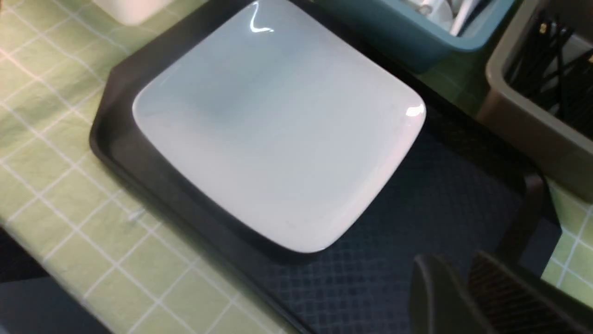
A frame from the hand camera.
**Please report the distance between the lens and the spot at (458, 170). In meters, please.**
0.448 metres

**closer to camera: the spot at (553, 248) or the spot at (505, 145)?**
the spot at (553, 248)

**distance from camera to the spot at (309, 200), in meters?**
0.402 metres

